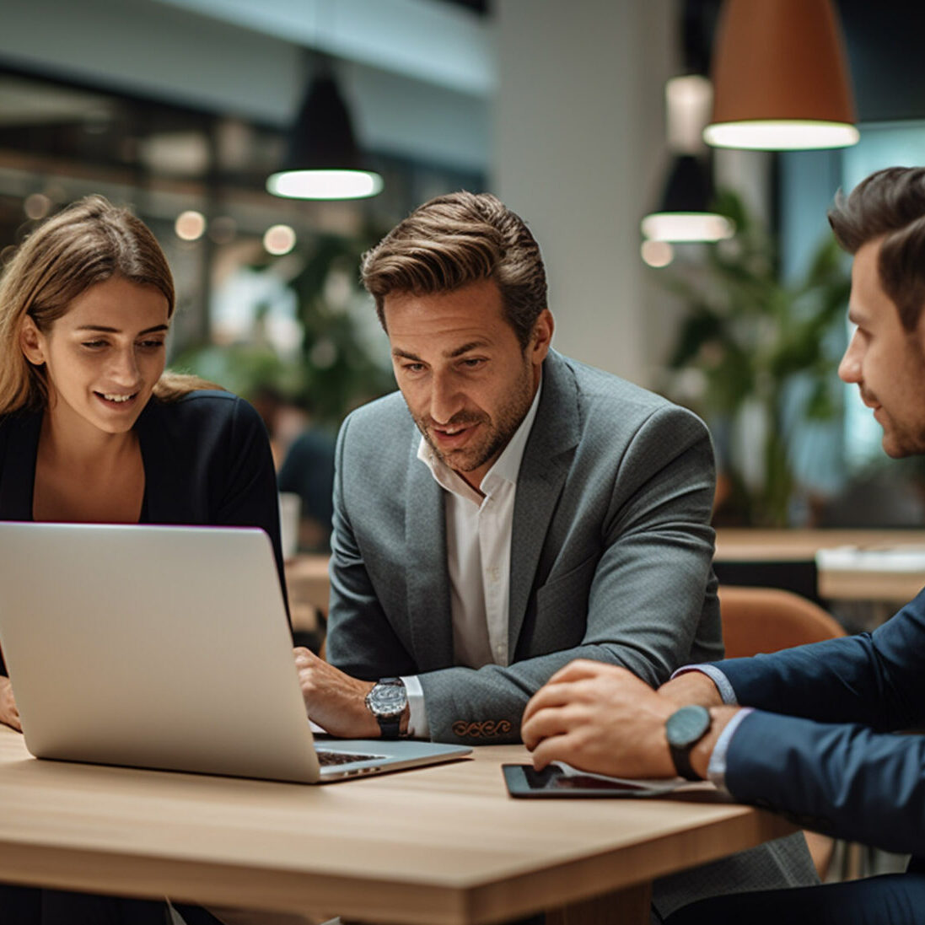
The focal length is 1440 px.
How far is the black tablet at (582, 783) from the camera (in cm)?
147.0
